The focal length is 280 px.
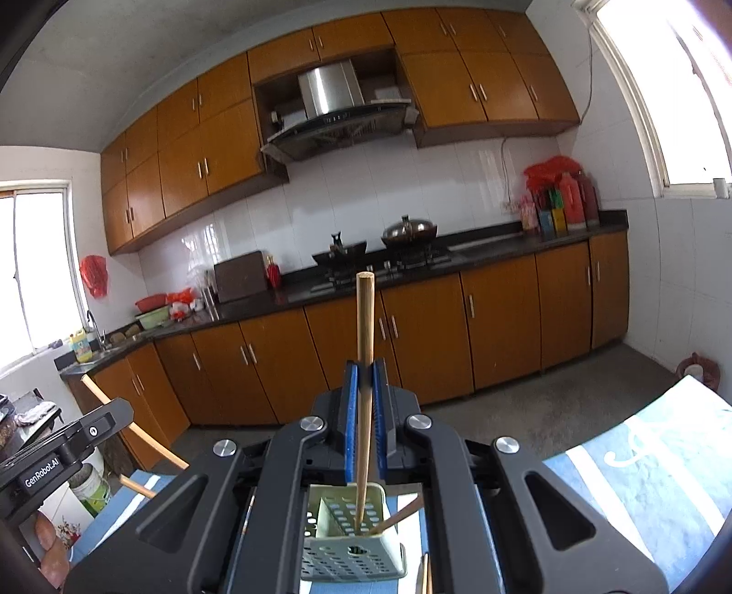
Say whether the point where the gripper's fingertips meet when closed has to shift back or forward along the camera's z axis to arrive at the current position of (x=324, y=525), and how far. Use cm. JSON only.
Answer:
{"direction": "forward", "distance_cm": 6.9}

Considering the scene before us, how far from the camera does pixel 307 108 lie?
1343 millimetres

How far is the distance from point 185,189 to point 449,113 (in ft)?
5.329

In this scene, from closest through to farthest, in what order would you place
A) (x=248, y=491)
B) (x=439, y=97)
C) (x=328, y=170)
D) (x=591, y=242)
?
(x=248, y=491) < (x=591, y=242) < (x=439, y=97) < (x=328, y=170)

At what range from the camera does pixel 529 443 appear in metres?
0.942

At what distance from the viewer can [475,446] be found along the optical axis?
7.2 centimetres

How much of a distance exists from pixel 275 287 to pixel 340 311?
0.706 metres

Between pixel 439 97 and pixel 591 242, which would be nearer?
pixel 591 242

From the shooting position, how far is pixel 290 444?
0.068m

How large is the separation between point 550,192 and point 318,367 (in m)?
1.764

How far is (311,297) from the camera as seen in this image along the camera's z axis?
130.8 cm

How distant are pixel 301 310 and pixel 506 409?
44.66 inches

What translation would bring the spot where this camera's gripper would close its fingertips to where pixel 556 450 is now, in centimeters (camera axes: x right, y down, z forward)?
(78.0, 59.4, 70.9)

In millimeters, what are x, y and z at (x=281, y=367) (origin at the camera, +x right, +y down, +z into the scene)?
(-439, 366, 1401)

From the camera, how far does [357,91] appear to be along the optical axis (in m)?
1.302

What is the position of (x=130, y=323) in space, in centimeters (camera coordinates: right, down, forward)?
(-196.8, 22.0, 174.7)

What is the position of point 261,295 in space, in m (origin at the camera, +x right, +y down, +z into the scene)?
(-0.646, -0.007, 1.681)

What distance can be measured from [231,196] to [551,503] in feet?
6.345

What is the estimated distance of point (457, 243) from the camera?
1.725m

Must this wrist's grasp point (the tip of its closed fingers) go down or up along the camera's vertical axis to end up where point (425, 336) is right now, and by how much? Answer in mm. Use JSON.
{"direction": "down", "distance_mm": 153}

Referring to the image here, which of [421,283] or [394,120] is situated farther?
[394,120]

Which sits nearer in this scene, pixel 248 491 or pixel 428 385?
pixel 248 491

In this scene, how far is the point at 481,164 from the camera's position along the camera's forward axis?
1610 millimetres

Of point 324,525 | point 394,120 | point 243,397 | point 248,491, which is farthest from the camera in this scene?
point 243,397

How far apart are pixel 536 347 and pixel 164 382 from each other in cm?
226.6

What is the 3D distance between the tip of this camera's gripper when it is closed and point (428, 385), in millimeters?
1358

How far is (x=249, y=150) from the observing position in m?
1.349
